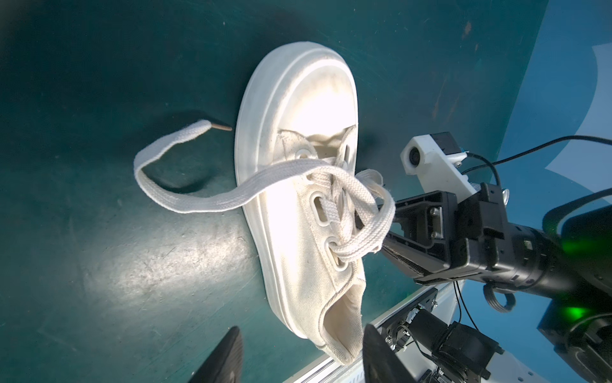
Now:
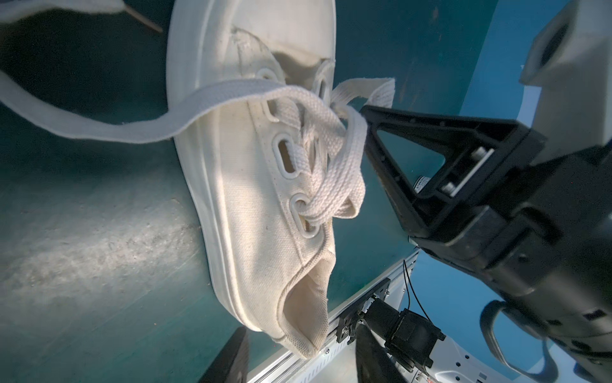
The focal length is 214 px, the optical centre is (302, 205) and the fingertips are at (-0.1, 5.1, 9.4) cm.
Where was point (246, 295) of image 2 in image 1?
[294, 310]
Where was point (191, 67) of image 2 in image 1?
[252, 156]
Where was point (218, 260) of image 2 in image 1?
[272, 283]
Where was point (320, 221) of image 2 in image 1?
[349, 259]
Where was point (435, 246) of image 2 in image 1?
[455, 271]
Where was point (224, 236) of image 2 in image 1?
[276, 266]
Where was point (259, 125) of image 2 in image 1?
[299, 188]
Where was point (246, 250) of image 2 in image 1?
[293, 277]
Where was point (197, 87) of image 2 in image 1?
[256, 171]
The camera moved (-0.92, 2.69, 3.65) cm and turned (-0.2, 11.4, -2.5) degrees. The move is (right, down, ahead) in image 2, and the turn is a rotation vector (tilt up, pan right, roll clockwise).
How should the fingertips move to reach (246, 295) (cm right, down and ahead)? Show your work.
In image 1: (294, 310)
Lens distortion: small, but non-square pixels can throw off triangulation
Estimated depth ~ 14.4 cm
Right of the camera ~ -3.7 cm
Down from the camera ~ 5.6 cm
Offset = (right, down, depth) - fingertips = (-3.7, 5.6, 14.4) - (-0.1, 5.1, 9.4) = (-3.6, 0.5, 5.0) cm
Would closing now pinch that exact spot? no
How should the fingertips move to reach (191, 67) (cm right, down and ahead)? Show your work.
In image 1: (252, 156)
Lens distortion: small
Without the rotation = (252, 156) rotated by (0.2, -11.4, 2.5) degrees = (207, 149)
Disparity in y = 149 - 67 = 82 px
Pixels from centre = 149 - 205 = -56 px
Depth = (focal length * move down - pixels from centre * move ahead) / disparity = (214 * 2.69 - (-56) * 3.65) / 82 = (575.66 - (-204.4)) / 82 = 780.06 / 82 = 9.5 cm
Right of the camera ~ -4.9 cm
Down from the camera ~ -5.7 cm
Offset = (right, down, depth) - fingertips = (-4.9, -5.7, 9.5) - (-0.1, 5.1, 9.4) = (-4.8, -10.8, 0.1) cm
Would closing now pinch that exact spot? no
